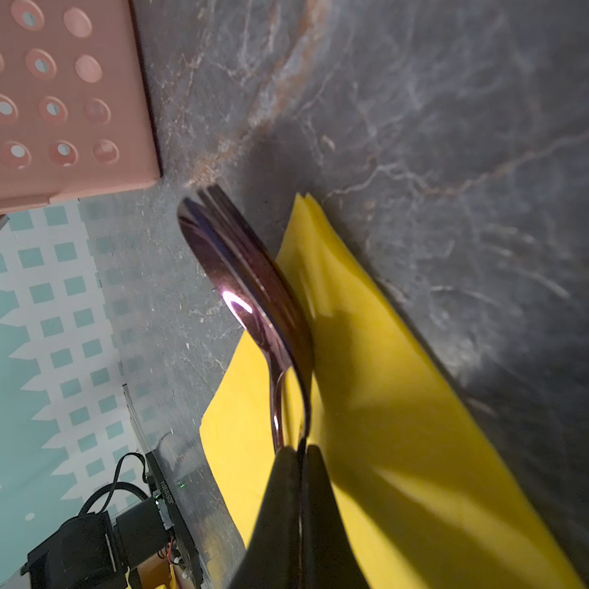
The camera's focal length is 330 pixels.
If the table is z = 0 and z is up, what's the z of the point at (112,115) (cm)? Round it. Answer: About 2 centimeters
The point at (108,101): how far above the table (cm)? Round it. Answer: About 2 centimeters
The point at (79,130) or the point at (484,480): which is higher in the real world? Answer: The point at (79,130)
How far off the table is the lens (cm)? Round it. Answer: About 5 centimeters
